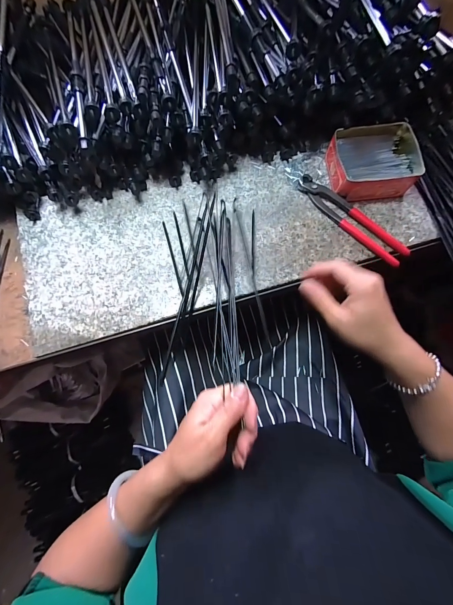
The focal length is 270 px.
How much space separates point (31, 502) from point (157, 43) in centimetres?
131.3

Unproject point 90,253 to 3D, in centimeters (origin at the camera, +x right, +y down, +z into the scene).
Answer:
(-21.2, -7.6, 41.9)

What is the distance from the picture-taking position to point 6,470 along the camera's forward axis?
1089mm

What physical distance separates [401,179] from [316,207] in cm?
13.1

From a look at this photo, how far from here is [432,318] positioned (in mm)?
1058

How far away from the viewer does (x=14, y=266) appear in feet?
1.453

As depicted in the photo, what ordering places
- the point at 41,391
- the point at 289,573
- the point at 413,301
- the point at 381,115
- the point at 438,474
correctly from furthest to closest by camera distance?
the point at 413,301, the point at 41,391, the point at 381,115, the point at 438,474, the point at 289,573

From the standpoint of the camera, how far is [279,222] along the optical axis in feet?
1.413

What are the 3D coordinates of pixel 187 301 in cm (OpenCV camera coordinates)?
(-5.6, -0.2, 38.5)

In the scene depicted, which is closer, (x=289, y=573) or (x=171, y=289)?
(x=289, y=573)

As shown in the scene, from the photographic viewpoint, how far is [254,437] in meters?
0.255

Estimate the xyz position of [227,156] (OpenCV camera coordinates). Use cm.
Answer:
(0.2, -23.0, 42.5)

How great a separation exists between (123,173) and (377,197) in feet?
1.330

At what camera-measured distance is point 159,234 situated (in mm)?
426

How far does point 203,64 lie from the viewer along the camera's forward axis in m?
0.415

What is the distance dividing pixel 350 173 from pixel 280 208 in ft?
0.385

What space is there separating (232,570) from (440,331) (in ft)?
3.984

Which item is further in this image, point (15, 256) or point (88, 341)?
point (15, 256)

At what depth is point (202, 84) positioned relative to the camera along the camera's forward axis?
40.6 cm

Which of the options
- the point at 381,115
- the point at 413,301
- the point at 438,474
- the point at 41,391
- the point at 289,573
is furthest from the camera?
the point at 413,301

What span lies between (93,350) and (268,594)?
2.166ft

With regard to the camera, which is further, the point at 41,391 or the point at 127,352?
the point at 127,352

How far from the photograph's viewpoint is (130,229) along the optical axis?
0.430 metres
